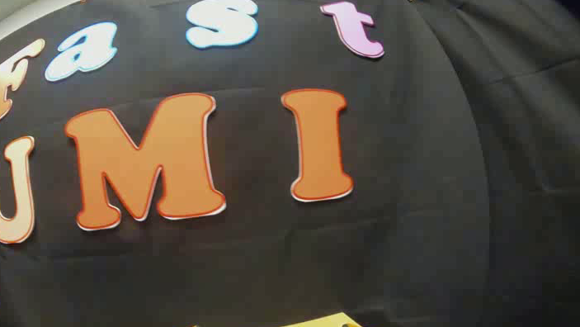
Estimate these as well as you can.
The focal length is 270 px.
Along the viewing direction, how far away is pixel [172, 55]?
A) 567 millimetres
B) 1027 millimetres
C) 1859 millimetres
A

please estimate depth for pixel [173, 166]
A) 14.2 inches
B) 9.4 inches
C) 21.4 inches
C

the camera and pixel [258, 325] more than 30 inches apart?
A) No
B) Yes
A

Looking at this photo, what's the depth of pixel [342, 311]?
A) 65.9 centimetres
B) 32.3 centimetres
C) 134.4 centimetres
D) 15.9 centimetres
A

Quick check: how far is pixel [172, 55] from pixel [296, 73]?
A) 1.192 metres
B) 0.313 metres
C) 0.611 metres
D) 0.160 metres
B

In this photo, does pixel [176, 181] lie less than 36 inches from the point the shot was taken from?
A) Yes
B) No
A

